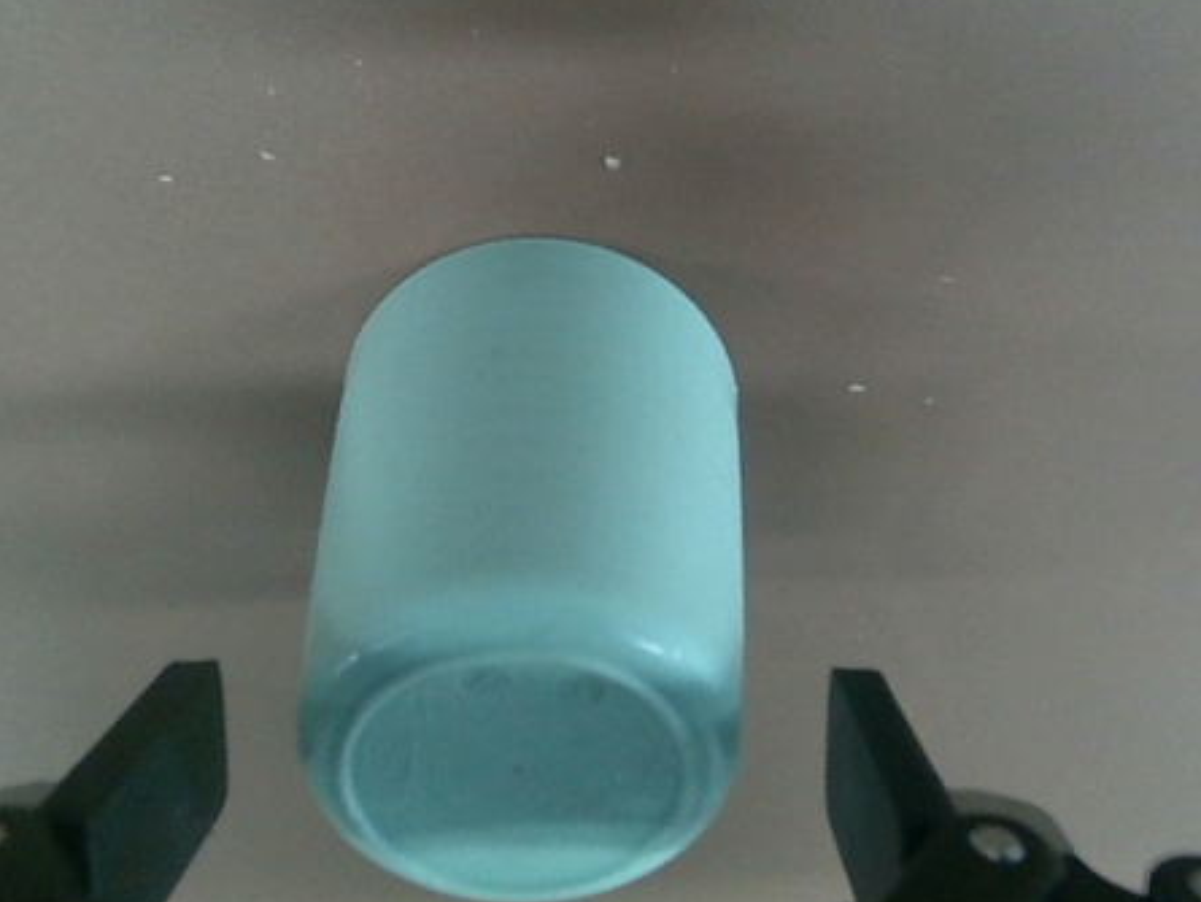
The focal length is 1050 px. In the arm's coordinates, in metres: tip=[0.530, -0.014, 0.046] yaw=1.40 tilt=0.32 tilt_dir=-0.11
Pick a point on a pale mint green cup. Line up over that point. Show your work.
Pale mint green cup: pixel (524, 579)
Where the gripper would land: (537, 695)
Offset right in the image ≈ 0.002 m
Offset up in the image ≈ 0.044 m
Image right, in the arm's axes = (cos(yaw), sin(yaw)) = (cos(1.40), sin(1.40)) = (0.170, 0.985)
Image up, in the arm's axes = (-sin(yaw), cos(yaw)) = (-0.985, 0.170)
Move = offset right × image right + offset up × image up = 0.002 × (0.170, 0.985) + 0.044 × (-0.985, 0.170) = (-0.043, 0.009) m
New position = tip + move = (0.530, -0.014) + (-0.043, 0.009) = (0.487, -0.005) m
Length of the move = √((-0.043)² + 0.009²) = 0.044 m
Lined up already (within 0.02 m)? 0.044 ≥ 0.02, so no
